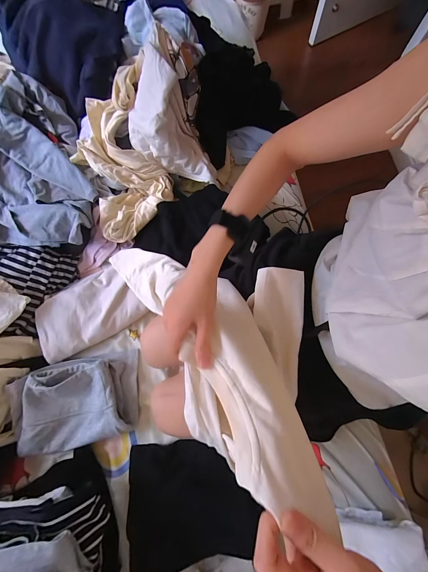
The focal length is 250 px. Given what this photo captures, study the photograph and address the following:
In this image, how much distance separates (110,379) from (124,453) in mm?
140

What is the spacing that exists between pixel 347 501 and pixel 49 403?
58.8 centimetres

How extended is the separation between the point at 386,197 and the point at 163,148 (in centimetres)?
45.3

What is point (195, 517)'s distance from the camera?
45.6 centimetres

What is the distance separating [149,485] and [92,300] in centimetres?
35.9

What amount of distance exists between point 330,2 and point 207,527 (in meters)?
2.31

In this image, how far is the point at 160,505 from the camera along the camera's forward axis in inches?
18.17

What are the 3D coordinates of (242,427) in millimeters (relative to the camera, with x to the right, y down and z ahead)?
(31, 141, 271)

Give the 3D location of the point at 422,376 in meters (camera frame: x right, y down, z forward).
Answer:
(0.186, 0.078, 0.217)

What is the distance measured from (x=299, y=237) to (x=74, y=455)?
0.61 metres

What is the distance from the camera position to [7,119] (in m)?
0.55

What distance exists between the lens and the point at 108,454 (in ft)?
1.75

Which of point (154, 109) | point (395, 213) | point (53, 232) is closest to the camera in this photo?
point (395, 213)

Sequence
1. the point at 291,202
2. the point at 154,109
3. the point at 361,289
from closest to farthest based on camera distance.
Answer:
the point at 361,289 < the point at 154,109 < the point at 291,202

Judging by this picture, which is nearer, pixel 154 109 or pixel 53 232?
pixel 154 109

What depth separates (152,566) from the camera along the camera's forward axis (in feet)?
1.51

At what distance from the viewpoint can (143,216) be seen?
0.56 m

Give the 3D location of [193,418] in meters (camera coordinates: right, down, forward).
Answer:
(-0.024, 0.167, 0.347)

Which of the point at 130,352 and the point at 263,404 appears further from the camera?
the point at 130,352

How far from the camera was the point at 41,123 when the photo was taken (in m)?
0.56

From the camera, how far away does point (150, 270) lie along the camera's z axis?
0.54 meters

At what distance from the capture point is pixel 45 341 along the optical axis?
55.1 centimetres

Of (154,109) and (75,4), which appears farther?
(75,4)
